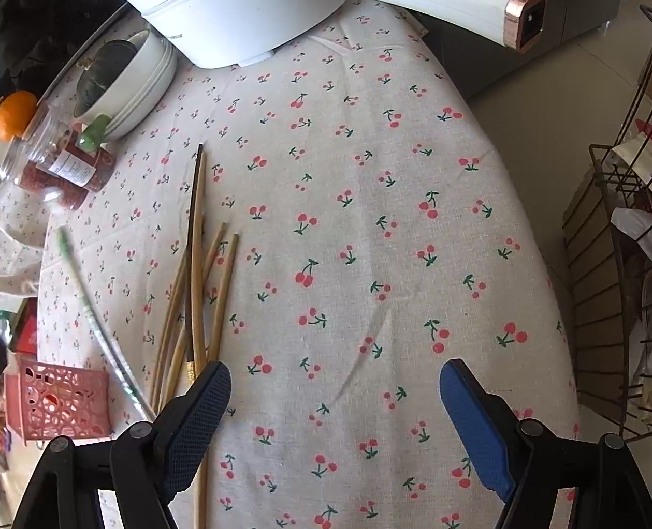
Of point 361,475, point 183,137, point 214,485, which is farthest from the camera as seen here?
point 183,137

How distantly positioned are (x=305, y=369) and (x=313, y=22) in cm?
31.1

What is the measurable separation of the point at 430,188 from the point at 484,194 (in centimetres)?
3.4

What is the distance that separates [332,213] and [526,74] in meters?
0.63

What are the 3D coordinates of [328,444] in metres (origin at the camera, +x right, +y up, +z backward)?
(0.001, -0.102, -0.161)

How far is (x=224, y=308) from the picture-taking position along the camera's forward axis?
0.695 ft

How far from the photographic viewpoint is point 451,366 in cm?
10.4

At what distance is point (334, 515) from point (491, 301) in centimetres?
15.3

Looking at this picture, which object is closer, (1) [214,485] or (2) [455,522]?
(2) [455,522]

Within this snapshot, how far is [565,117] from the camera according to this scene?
44.6cm

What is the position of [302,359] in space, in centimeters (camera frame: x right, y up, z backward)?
(-1.4, -5.6, -18.2)

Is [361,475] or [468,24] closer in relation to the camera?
[468,24]

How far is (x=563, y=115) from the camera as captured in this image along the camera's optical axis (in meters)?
0.45

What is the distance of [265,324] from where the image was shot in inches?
7.78

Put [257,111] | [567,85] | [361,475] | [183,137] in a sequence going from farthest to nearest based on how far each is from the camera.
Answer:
[567,85] → [183,137] → [257,111] → [361,475]

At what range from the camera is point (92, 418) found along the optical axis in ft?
0.69

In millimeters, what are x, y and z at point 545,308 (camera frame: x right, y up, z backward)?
(117, -22, -140)

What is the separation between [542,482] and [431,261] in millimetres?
135

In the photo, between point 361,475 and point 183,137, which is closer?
point 361,475

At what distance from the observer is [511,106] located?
0.49 meters

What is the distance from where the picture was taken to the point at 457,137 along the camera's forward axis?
0.618ft

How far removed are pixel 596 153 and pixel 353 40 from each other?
276mm

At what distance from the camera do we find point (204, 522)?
167 mm
